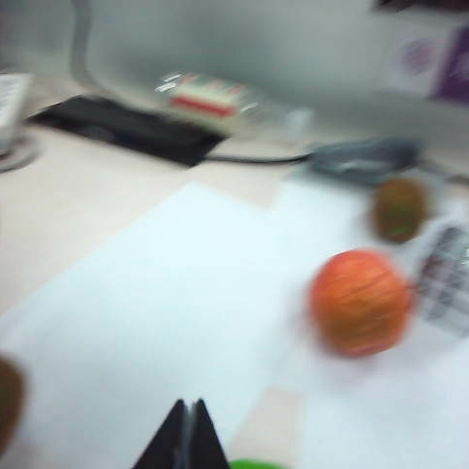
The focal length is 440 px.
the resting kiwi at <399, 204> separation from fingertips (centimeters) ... 37.4
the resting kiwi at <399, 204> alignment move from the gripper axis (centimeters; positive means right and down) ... (16.3, 11.7)
